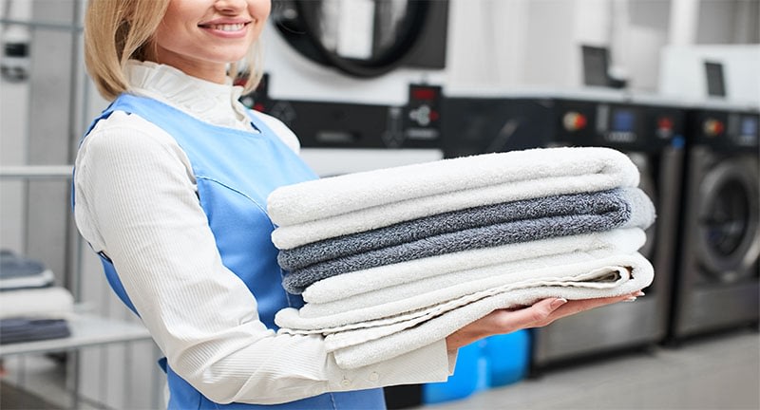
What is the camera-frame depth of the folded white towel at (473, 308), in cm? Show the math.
Edge pixels: (338, 349), (650, 262)
Physical span parallel to the image plane ~ 32.9 cm
Span in pixels = sqrt((650 - 338)**2 + (349 - 262)**2) = 324 px
Focal length ~ 890 px
Depth = focal length * physical span / span in pixels = 890 * 32.9 / 324 = 90.4 cm
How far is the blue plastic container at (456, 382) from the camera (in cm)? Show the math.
Edge pixels: (484, 341), (423, 402)
Physical span parallel to the image plane ~ 29.7 cm
Span in pixels = sqrt((484 - 423)**2 + (402 - 341)**2) = 86 px
Depth = focal length * physical span / span in pixels = 890 * 29.7 / 86 = 307.4 cm
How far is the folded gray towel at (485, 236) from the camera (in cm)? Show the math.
Edge pixels: (284, 271), (649, 201)
Physical span parallel to the image plane ~ 39.4 cm
Span in pixels = sqrt((649 - 284)**2 + (271 - 201)**2) = 372 px
Depth = focal length * physical span / span in pixels = 890 * 39.4 / 372 = 94.3 cm
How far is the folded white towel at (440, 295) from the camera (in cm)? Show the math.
Edge pixels: (278, 331), (645, 257)
Physical span parallel to the image plane ~ 39.0 cm
Span in pixels = sqrt((645 - 278)**2 + (331 - 257)**2) = 374 px
Depth = focal length * physical span / span in pixels = 890 * 39.0 / 374 = 92.8 cm
